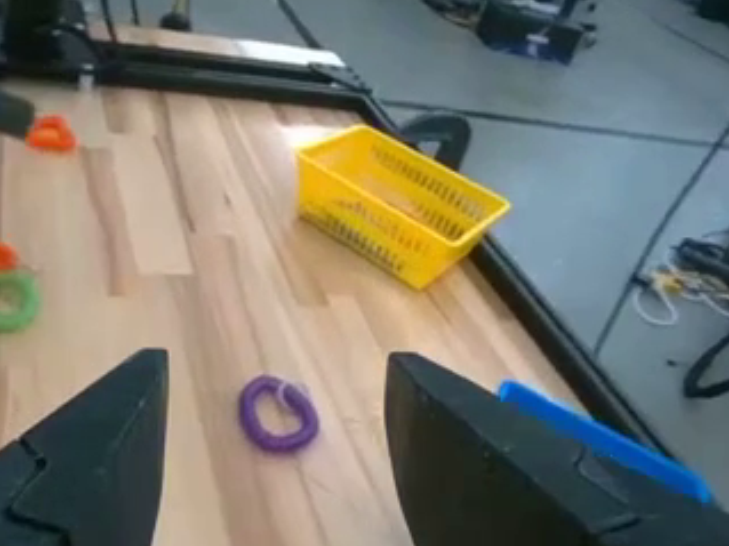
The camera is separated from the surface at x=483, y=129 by three hundred thirty centimetres.
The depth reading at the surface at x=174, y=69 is seventy-six centimetres.
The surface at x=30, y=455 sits seven centimetres from the camera.
